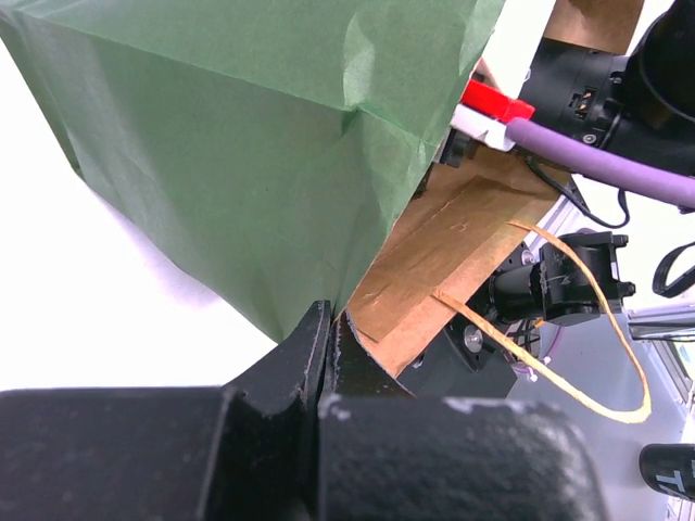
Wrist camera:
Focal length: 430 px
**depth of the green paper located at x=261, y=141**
13 cm

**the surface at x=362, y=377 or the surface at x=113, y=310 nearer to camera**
The surface at x=362, y=377

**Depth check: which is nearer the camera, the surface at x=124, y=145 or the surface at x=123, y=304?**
The surface at x=124, y=145

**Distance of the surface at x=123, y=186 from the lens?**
24 cm

